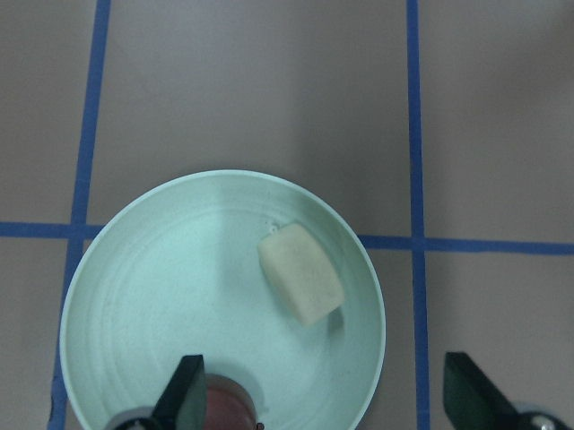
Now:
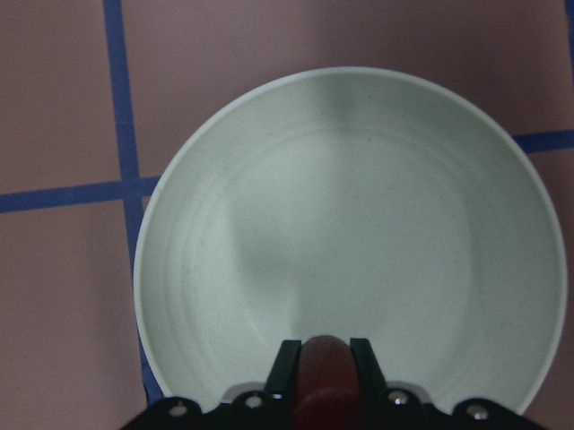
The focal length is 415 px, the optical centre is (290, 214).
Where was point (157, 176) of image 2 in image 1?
[100, 226]
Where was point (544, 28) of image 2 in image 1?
[396, 166]
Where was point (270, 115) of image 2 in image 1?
[195, 194]
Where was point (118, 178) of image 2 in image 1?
[68, 222]
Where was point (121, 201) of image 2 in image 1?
[66, 240]
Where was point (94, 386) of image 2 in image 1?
[7, 392]
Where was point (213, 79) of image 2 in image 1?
[158, 160]
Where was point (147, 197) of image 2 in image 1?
[89, 241]
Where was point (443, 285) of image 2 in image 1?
[305, 338]
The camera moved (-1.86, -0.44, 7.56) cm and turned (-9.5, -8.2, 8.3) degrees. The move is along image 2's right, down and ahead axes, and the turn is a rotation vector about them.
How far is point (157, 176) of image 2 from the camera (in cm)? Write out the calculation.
Match in image 1: (100, 226)
Lens distortion: small
Corrected for the turn = (100, 226) rotated by (9.5, 8.2, -8.3) degrees = (166, 180)
Disparity in x = 166 - 157 = 9 px, too small to triangulate
Estimated depth ≈ 21.7 cm
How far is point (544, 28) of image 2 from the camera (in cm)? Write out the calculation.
Match in image 1: (396, 166)
Lens distortion: small
Corrected for the turn = (396, 166) rotated by (9.5, 8.2, -8.3) degrees = (453, 69)
Disparity in x = 453 - 544 = -91 px
Pixels from centre = 453 - 290 = 163 px
Depth = (focal length * move right - pixels from centre * move ahead) / disparity = (415 * (-1.86) - 163 * 7.56) / (-91) = (-771.9 - 1232.28) / (-91) = -2004.18 / (-91) = 22.0 cm
